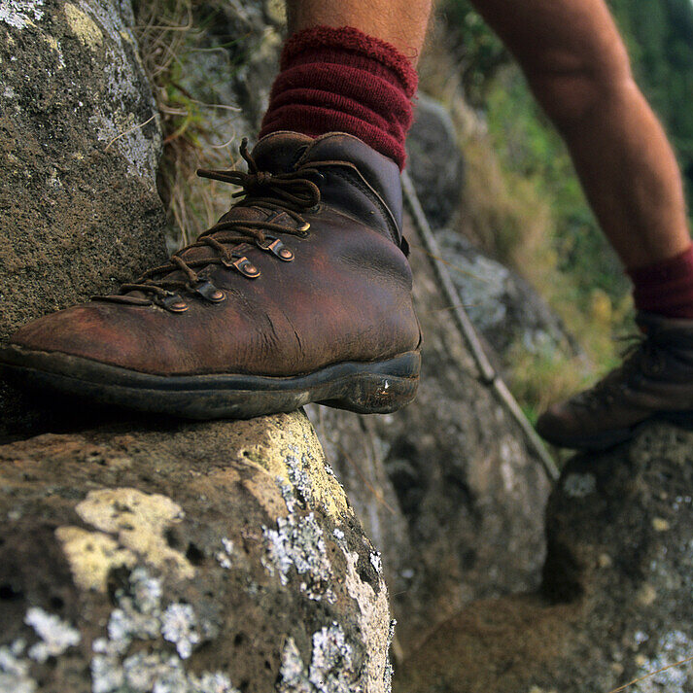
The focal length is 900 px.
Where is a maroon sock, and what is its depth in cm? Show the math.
Location: (343, 88)
Edges: (279, 74), (411, 105)
Size in pixels = √((411 - 279)² + (105 - 74)²) = 136 px
Actual size ≈ 10.7 cm
Depth = focal length · actual size / size in pixels = 900 · 10.7 / 136 = 70.8 cm
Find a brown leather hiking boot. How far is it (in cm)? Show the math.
Location: (256, 299)
Edges: (22, 380), (400, 238)
Size in pixels = √((400 - 22)² + (380 - 238)²) = 404 px
Actual size ≈ 28.9 cm
Depth = focal length · actual size / size in pixels = 900 · 28.9 / 404 = 64.4 cm
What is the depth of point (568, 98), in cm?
102.1
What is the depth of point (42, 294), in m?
0.67
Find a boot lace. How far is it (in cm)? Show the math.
Location: (231, 235)
Edges: (101, 299), (315, 171)
Size in pixels = √((315 - 101)² + (299 - 171)²) = 249 px
Actual size ≈ 18.1 cm
Depth = focal length · actual size / size in pixels = 900 · 18.1 / 249 = 65.4 cm
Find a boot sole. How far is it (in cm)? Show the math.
Location: (220, 390)
Edges: (8, 373), (415, 393)
Size in pixels = √((415 - 8)² + (393 - 373)²) = 407 px
Actual size ≈ 27.4 cm
Depth = focal length · actual size / size in pixels = 900 · 27.4 / 407 = 60.6 cm
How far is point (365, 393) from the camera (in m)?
0.71
